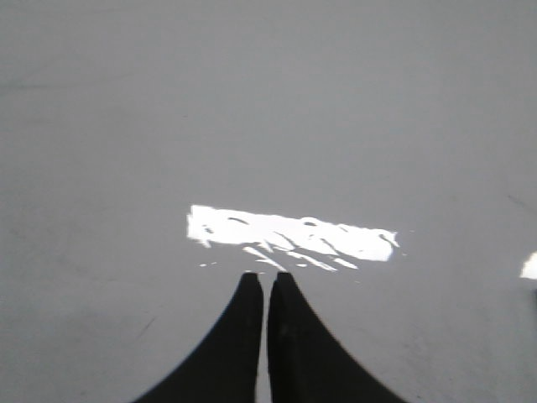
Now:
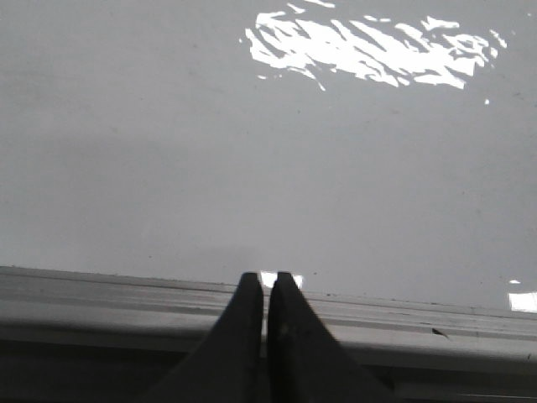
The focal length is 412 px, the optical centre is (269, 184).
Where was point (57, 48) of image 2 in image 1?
out of view
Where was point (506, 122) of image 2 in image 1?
out of view
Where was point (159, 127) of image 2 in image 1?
out of view
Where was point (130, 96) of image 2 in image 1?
out of view
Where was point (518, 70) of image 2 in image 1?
hidden
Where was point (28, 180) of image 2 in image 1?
out of view
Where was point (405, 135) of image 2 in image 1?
out of view
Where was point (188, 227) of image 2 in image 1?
out of view
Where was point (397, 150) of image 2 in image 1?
out of view
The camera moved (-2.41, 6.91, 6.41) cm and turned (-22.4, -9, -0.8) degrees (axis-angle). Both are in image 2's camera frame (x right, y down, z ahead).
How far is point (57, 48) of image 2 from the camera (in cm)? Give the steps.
Match in image 1: out of view, so can't triangulate
Depth ≈ 19.1 cm
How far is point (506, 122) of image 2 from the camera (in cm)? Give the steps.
Match in image 1: out of view, so can't triangulate
Depth ≈ 20.8 cm
